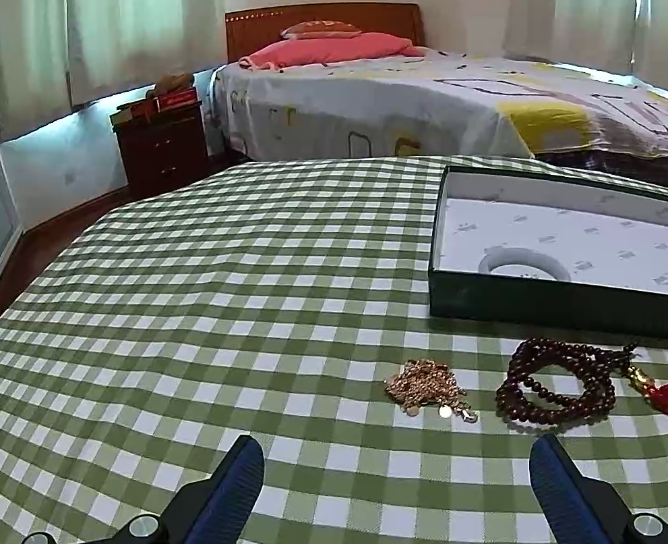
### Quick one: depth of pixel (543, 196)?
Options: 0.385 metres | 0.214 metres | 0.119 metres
0.385 metres

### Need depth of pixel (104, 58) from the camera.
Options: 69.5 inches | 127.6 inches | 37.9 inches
69.5 inches

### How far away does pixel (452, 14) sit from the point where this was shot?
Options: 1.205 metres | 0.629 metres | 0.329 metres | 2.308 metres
2.308 metres

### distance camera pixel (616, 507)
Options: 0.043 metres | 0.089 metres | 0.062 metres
0.062 metres

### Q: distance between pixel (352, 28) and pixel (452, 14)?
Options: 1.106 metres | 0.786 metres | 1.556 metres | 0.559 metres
0.786 metres

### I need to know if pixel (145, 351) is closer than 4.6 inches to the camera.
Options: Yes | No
No

